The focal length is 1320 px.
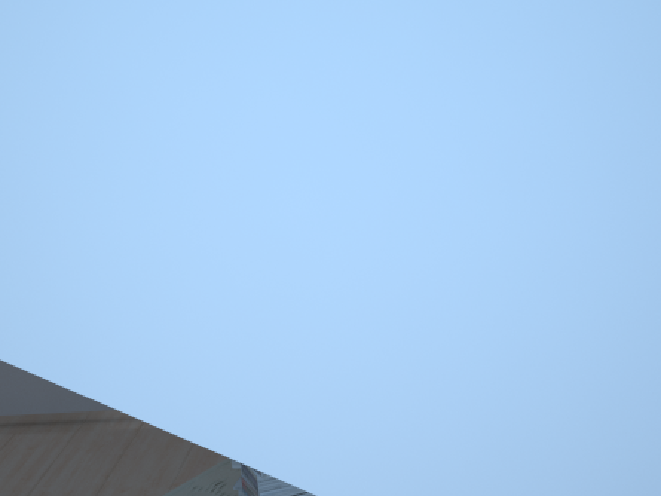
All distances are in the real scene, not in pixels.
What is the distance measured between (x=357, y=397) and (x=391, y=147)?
0.08 metres

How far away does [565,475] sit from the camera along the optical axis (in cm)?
40

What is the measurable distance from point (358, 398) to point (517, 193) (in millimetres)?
79

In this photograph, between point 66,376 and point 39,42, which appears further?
point 66,376

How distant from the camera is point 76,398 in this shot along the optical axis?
16.8 feet

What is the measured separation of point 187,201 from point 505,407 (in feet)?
0.37

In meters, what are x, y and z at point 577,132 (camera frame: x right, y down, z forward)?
(0.07, -0.03, 0.37)

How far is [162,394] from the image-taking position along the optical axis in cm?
41

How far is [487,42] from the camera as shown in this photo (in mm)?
370

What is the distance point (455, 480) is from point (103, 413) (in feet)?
15.9

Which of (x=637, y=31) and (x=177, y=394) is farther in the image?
(x=177, y=394)

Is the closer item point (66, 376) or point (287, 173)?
point (287, 173)

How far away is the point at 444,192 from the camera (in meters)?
0.38

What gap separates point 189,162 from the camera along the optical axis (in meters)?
0.39

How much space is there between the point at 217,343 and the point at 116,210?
0.05m

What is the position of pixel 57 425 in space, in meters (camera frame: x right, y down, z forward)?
(-1.07, 0.70, 5.12)

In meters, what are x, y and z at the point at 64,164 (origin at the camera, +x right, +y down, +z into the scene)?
(-0.08, -0.02, 0.39)

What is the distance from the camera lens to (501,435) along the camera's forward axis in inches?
15.7

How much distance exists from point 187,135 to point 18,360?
0.30 ft

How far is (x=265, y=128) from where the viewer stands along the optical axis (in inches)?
15.1

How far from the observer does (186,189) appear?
1.28ft
